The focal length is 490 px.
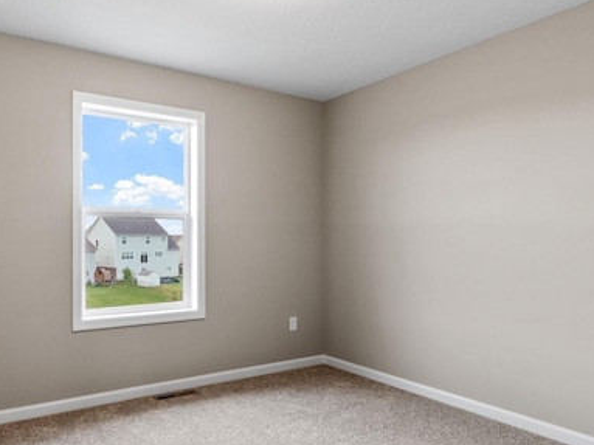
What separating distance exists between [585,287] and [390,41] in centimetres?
187

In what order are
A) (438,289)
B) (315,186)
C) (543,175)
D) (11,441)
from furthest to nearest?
1. (315,186)
2. (438,289)
3. (543,175)
4. (11,441)

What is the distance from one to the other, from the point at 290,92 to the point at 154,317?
7.39 ft

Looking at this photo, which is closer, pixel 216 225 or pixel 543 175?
pixel 543 175

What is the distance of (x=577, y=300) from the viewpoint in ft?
9.78

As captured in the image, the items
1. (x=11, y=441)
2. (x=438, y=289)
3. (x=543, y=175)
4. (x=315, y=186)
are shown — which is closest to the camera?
(x=11, y=441)

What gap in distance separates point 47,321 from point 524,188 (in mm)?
3121

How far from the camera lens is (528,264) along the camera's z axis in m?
3.21

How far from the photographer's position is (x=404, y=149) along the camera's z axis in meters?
3.96

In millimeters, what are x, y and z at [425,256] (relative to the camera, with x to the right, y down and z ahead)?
(924, 251, 3787)

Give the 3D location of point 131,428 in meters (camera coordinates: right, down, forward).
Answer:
(-1.00, 1.25, 2.86)

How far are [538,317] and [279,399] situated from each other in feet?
5.72

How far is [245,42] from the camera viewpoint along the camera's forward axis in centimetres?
327

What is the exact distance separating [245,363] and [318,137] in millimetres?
2137

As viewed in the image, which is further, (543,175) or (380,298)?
(380,298)

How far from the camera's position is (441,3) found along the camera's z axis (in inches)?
113

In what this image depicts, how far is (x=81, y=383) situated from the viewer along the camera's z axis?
3.15 meters

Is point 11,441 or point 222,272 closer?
point 11,441

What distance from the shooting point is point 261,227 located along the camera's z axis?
4204 mm

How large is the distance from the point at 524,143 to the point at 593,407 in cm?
153

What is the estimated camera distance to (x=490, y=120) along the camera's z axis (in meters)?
3.41

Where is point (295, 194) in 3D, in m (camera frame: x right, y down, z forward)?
(-0.03, -0.25, 4.45)

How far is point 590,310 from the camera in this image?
293 cm
